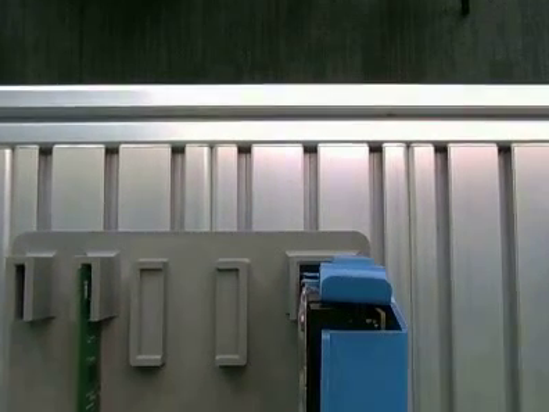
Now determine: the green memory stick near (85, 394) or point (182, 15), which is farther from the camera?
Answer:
Point (182, 15).
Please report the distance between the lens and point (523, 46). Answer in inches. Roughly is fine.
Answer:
I'd estimate 46 inches.
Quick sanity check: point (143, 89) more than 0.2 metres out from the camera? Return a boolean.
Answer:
true
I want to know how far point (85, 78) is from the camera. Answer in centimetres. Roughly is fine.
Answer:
Depth: 119 centimetres.
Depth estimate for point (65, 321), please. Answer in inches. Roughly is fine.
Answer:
Its depth is about 13 inches.
